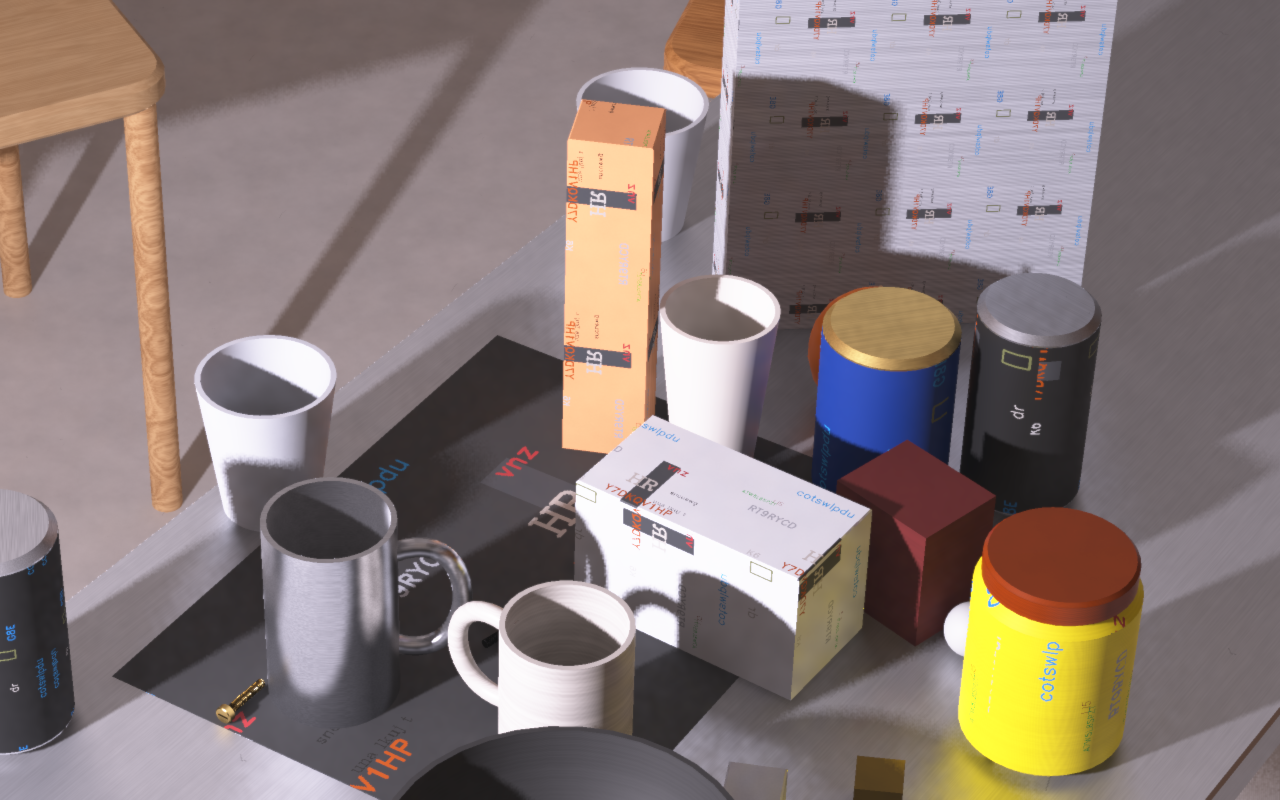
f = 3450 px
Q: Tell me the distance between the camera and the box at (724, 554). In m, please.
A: The box at (724, 554) sits about 1.73 meters away.
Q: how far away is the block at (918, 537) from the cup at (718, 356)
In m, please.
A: They're about 0.16 meters apart.
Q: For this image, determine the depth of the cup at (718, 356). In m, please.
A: 1.84 meters from the camera.
